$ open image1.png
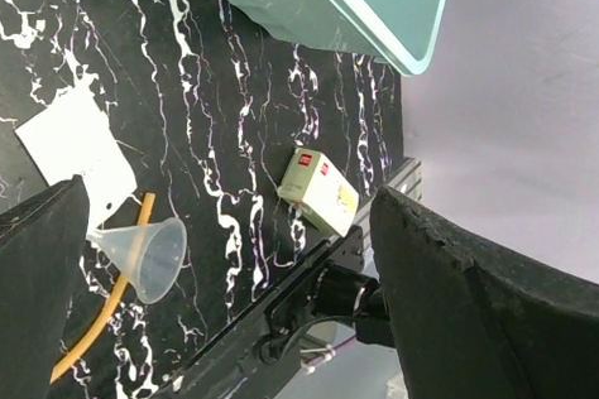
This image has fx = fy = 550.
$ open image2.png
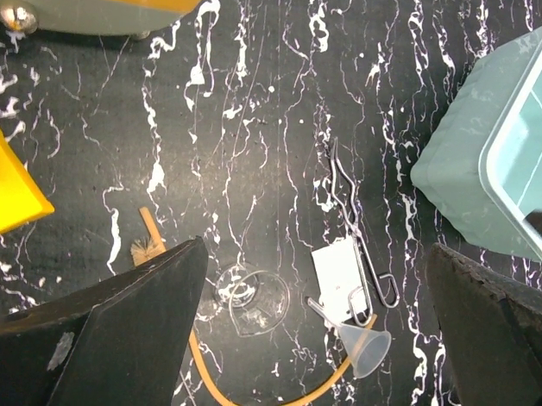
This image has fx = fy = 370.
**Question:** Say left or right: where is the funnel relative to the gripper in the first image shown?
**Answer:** Left.

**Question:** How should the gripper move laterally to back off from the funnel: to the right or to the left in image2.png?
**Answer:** Left.

